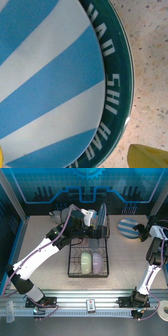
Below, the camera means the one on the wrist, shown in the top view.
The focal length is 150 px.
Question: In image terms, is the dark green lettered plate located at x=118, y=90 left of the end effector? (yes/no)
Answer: No

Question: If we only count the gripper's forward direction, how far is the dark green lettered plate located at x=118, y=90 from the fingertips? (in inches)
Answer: Approx. 0.9 inches

